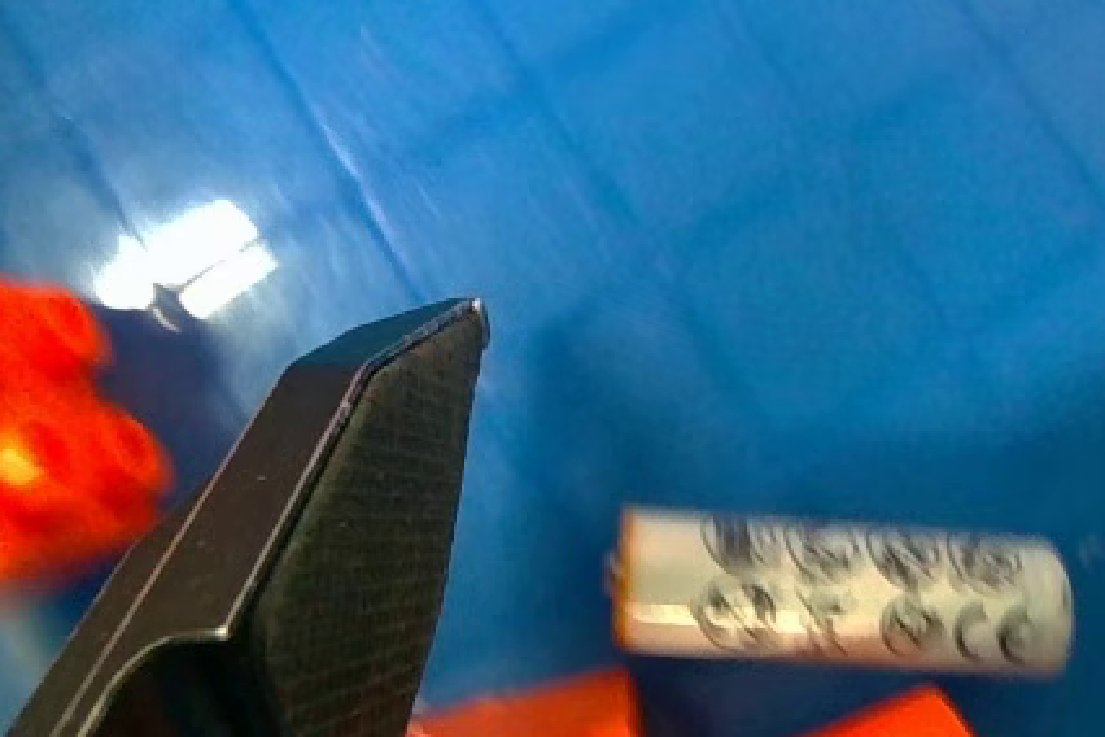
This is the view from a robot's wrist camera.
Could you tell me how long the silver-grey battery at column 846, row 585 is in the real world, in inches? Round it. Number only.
2
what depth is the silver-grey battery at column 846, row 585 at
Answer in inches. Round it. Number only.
4
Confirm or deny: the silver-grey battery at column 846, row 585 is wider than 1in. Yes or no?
no
